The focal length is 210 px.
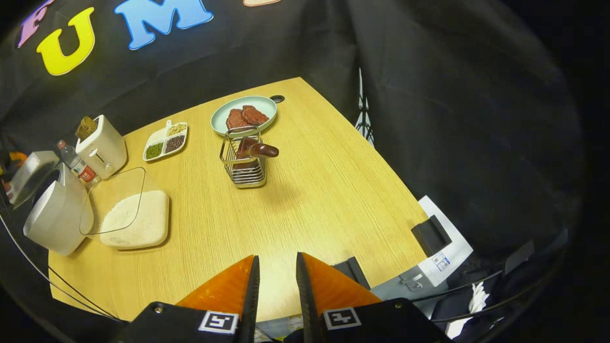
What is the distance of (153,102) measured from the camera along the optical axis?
0.616 m

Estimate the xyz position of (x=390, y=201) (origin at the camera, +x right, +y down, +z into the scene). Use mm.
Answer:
(158, 60, 354)

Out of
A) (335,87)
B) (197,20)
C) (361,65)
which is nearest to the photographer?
(197,20)

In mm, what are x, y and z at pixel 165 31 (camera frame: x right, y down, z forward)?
(-475, -594, 459)

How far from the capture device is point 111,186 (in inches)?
12.88

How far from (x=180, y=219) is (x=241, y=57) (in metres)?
0.697

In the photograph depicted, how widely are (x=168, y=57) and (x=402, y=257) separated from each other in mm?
947

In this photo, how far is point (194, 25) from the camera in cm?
50.0

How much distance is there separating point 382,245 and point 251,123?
440mm

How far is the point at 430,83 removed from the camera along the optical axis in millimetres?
507

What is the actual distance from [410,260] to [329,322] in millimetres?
281

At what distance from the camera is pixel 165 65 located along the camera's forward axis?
0.551 m

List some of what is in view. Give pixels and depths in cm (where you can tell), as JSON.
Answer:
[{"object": "small bottle", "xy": [76, 162]}, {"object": "clear lid", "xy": [115, 199]}, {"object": "toaster", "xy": [101, 147], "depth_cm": 37.1}, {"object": "white rice cooker", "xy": [54, 219]}, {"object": "wooden table", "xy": [323, 206], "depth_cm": 36.3}, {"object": "wire chopstick holder", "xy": [243, 169]}]

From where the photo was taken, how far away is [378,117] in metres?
0.790

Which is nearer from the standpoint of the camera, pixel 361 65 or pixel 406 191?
pixel 406 191

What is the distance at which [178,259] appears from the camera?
0.977 ft

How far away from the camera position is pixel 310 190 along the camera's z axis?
0.389 meters

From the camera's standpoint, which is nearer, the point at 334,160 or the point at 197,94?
the point at 334,160
